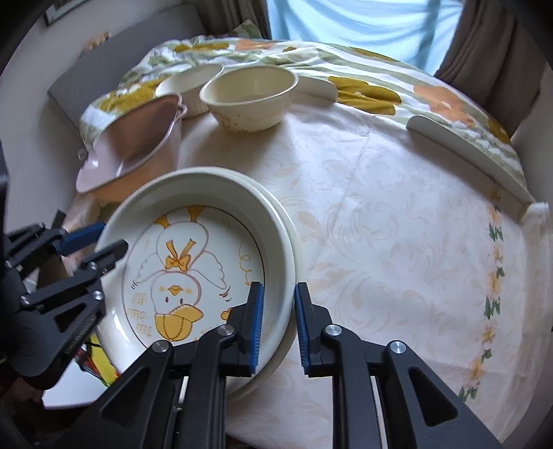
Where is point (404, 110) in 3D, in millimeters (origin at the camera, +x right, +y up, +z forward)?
(413, 377, 527)

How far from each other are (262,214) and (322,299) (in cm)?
8.0

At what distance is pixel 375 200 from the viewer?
0.628 ft

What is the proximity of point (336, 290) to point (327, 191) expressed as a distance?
3.64 inches

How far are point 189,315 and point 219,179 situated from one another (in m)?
0.11

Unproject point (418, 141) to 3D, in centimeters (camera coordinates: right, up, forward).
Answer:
(18.5, 11.2, 21.9)

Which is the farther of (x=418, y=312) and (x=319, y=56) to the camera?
(x=319, y=56)

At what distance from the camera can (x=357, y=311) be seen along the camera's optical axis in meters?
0.15

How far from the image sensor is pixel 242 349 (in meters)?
0.07

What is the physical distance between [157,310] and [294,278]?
0.11m

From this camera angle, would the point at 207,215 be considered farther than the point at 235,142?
No

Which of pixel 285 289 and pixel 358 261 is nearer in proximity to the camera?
pixel 285 289

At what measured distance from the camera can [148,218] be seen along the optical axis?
0.563 feet

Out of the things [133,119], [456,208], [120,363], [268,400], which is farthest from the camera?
[133,119]

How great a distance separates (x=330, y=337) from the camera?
0.235ft

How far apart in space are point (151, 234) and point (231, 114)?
14.4cm

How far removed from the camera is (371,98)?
22.01 inches

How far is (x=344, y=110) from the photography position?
0.807ft

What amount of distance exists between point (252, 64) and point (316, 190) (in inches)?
32.01

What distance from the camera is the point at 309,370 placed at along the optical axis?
63 mm

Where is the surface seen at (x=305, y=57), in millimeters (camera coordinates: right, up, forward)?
(123, 719, 697)

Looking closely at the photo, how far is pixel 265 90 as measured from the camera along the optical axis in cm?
24.5

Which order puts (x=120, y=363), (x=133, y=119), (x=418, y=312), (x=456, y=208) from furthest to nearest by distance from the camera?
(x=133, y=119) > (x=456, y=208) > (x=418, y=312) > (x=120, y=363)
